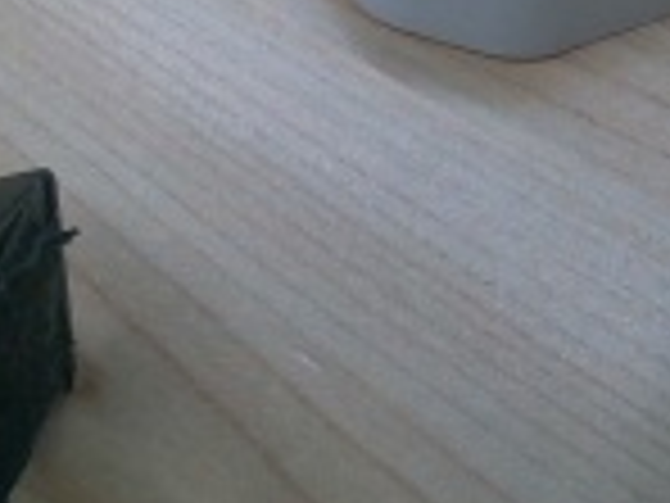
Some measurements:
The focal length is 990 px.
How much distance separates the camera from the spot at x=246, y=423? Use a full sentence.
Along the camera's viewing axis, the spot at x=246, y=423 is 104 mm out.
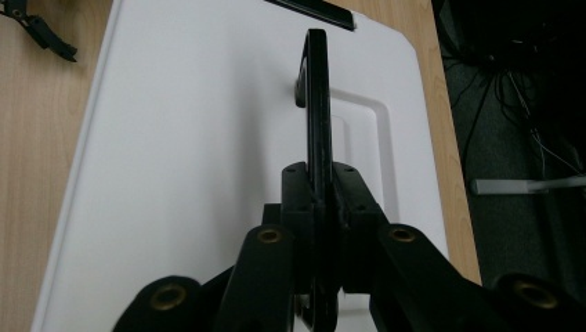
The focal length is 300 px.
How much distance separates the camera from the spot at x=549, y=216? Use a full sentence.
Along the camera's viewing axis, the spot at x=549, y=216 is 1449 mm out.
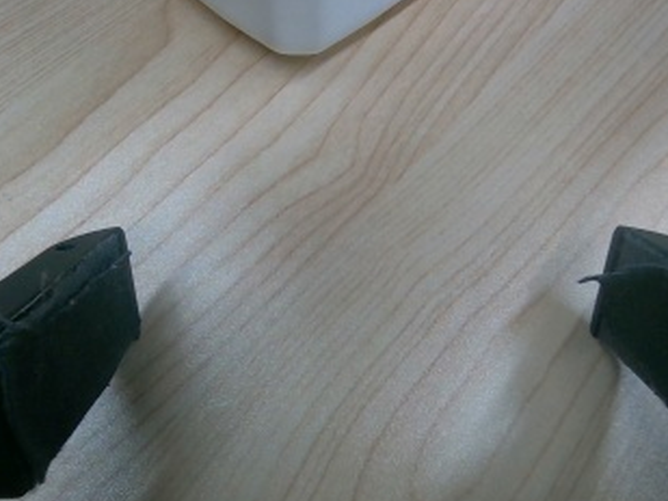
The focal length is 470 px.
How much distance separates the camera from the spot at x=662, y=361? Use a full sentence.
Along the camera's viewing axis, the spot at x=662, y=361 is 72 mm out.
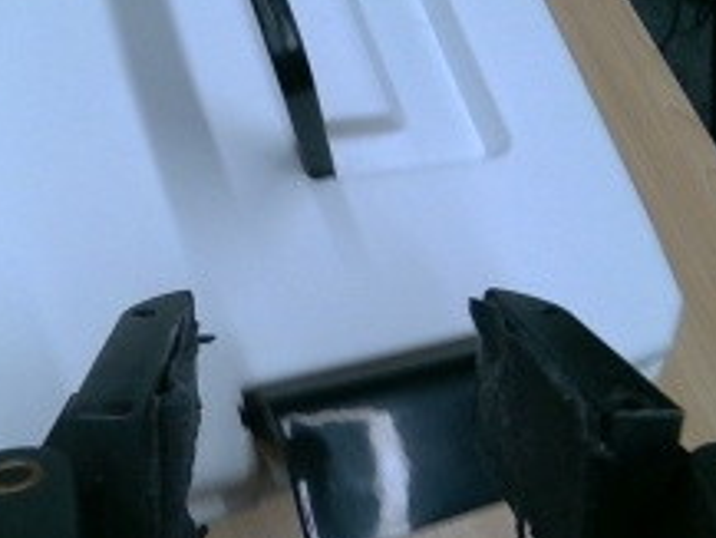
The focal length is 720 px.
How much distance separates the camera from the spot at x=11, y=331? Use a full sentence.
Along the camera's viewing axis, the spot at x=11, y=331 is 147 mm out.
